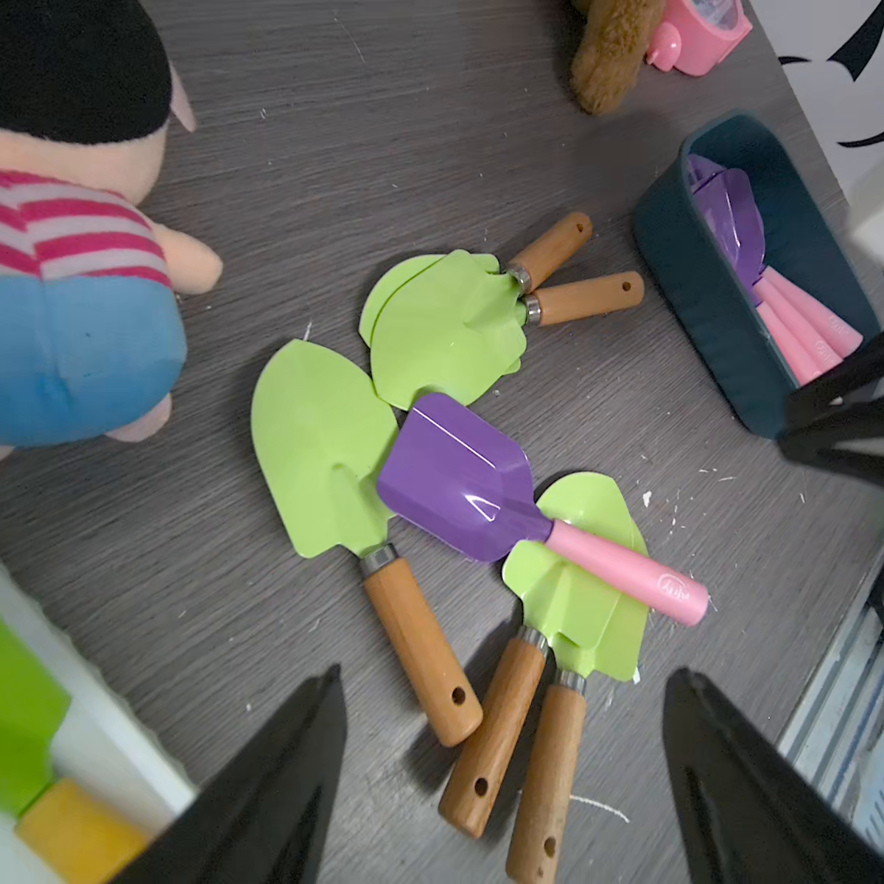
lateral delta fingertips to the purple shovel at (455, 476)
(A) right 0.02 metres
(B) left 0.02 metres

B

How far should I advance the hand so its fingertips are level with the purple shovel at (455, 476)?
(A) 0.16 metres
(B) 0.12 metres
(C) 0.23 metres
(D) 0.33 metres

A

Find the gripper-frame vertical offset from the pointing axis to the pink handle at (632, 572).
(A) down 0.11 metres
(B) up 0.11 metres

A

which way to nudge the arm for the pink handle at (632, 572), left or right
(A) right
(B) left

A

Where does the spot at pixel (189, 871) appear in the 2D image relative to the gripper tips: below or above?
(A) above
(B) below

B

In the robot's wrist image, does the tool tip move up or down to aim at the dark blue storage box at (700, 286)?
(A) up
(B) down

A

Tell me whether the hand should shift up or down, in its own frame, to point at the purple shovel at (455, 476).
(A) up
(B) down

B

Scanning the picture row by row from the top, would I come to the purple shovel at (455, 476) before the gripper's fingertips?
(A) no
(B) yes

B

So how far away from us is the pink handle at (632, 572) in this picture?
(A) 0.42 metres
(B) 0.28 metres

B

